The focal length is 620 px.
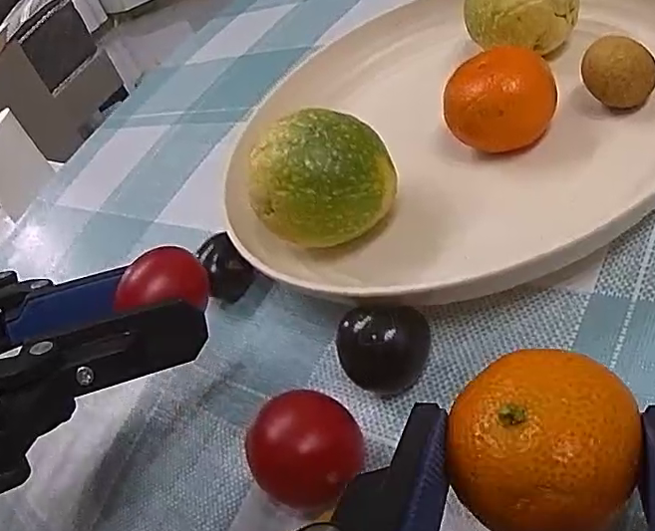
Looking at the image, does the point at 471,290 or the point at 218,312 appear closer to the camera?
the point at 471,290

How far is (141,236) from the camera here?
1.033ft

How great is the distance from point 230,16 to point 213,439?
43.9cm

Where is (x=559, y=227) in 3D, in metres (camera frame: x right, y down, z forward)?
(0.072, -0.012, 0.180)

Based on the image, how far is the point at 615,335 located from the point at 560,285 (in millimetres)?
25

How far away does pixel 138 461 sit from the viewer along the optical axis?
20.9 cm

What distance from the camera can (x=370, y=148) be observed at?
0.199 metres

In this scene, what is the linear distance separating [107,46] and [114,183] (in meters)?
3.138

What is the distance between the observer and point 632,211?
5.58 inches

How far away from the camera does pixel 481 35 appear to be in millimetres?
242

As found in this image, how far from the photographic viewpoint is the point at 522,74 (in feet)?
0.643

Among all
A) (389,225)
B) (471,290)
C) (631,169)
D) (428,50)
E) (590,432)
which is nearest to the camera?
(590,432)

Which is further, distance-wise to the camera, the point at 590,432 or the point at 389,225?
the point at 389,225

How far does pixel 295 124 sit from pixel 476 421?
0.416 feet

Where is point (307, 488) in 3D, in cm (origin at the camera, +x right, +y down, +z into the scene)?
(-0.7, 5.5, 14.6)

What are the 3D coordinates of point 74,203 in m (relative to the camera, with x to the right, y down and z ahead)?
(-0.180, -0.041, 0.400)

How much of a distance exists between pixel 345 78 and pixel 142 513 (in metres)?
0.217

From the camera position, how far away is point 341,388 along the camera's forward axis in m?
0.185

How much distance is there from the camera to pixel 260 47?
1.409 feet

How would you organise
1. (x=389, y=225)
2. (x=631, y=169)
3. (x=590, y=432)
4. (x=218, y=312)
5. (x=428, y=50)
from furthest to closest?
(x=428, y=50)
(x=218, y=312)
(x=389, y=225)
(x=631, y=169)
(x=590, y=432)

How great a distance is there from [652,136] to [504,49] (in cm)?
6.2

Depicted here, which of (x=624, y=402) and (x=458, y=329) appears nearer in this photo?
(x=624, y=402)

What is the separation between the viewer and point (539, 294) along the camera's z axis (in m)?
0.171
